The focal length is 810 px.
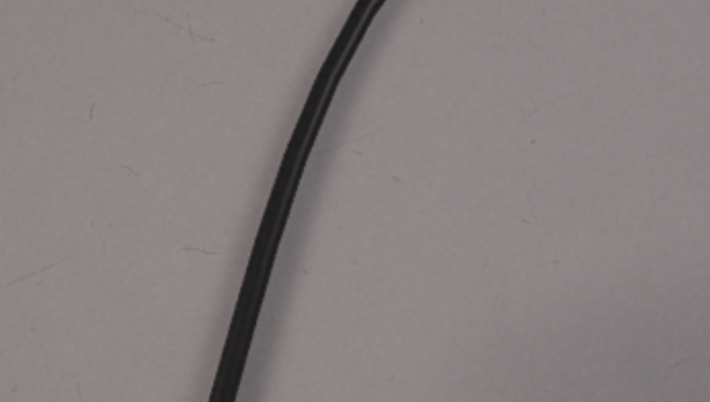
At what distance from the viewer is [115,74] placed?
0.209 m

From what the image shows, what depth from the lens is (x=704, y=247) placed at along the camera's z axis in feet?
0.701

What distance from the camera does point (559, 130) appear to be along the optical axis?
0.219 m

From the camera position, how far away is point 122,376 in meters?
0.186

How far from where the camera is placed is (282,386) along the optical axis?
190mm

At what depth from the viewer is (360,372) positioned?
0.194 m

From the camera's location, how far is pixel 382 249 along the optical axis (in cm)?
20.3

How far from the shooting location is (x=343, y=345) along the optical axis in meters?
0.195
